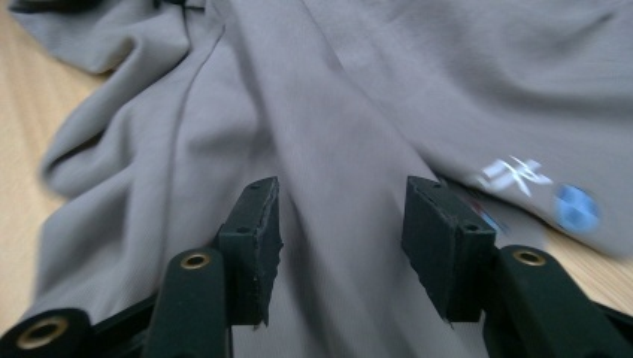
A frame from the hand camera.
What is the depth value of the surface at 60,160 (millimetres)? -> Maybe 155 millimetres.
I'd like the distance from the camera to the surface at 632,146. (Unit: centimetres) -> 14.5 centimetres or so.
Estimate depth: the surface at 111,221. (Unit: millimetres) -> About 121 millimetres from the camera.
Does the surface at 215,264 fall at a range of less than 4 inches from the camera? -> Yes.
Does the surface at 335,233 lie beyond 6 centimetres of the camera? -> Yes.
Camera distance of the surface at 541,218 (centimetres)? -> 12.6 centimetres from the camera.
